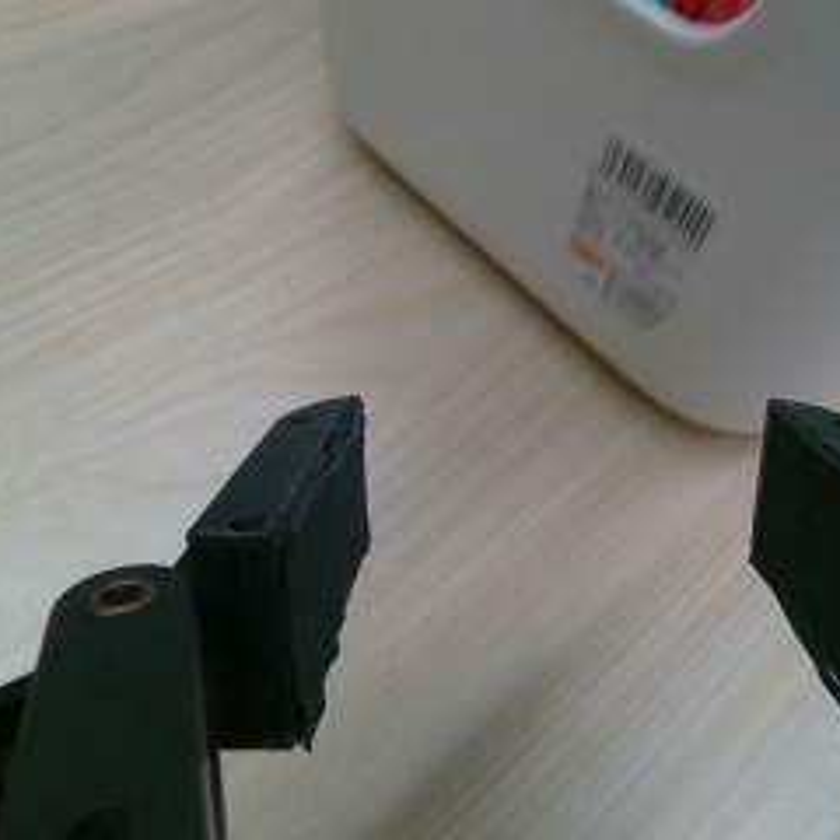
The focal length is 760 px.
Could a parallel gripper set to 0.06 m close around the sticker? Return JSON.
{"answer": true}
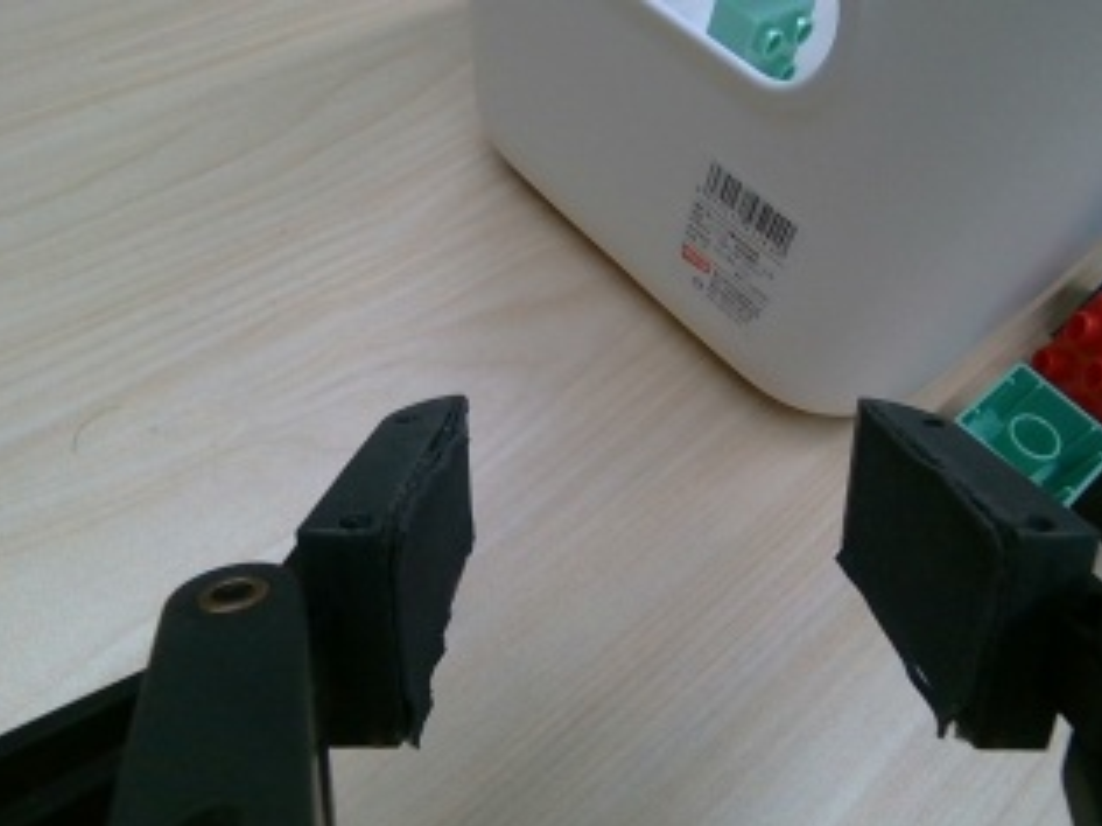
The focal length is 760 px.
Could a parallel gripper set to 0.01 m close around the label? Return JSON.
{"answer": false}
